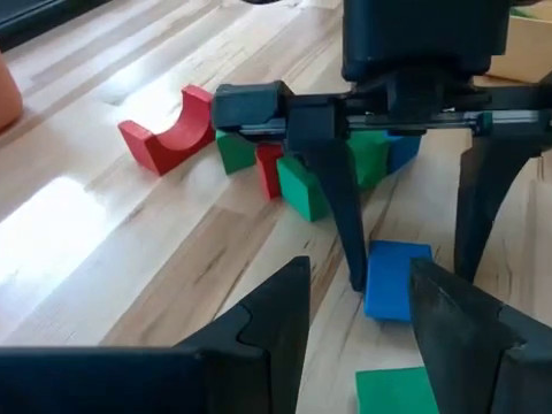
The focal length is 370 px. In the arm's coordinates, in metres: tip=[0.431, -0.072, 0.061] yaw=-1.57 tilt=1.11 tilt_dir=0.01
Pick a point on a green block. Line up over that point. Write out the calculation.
Green block: pixel (396, 390)
Going straight down, the gripper lands at: (356, 366)
Error right in the image ~ 0.013 m
Error up in the image ~ -0.017 m
Image right, in the arm's axes = (cos(yaw), sin(yaw)) = (cos(-1.57), sin(-1.57)) = (0.001, -1.000)
Image up, in the arm's axes = (-sin(yaw), cos(yaw)) = (1.000, 0.001)
Move = error right * image right + error up * image up = 0.013 * (0.001, -1.000) + (-0.017) * (1.000, 0.001) = (-0.017, -0.013) m
New position = tip + move = (0.431, -0.072) + (-0.017, -0.013) = (0.414, -0.085) m
Distance to move = sqrt((-0.017)**2 + (-0.013)**2) = 0.021 m
Lined up already (within 0.02 m)? 0.021 >= 0.02, so no
